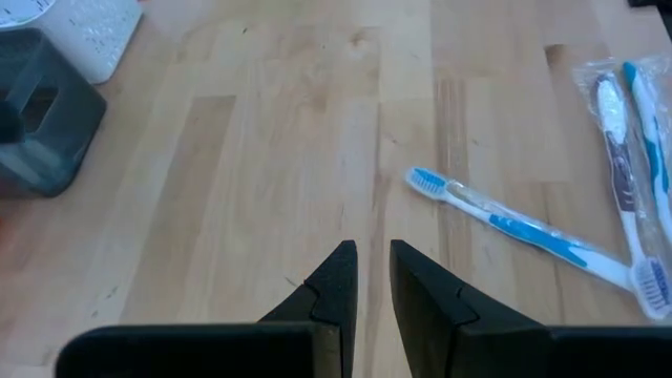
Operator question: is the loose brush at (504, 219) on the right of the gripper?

Yes

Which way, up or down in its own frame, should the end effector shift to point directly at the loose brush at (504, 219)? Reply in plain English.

In the gripper's own frame, pointing straight at the loose brush at (504, 219) requires the gripper to move down.

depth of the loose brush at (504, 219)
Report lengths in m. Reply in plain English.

Measured from the camera, the loose brush at (504, 219) is 0.23 meters away.

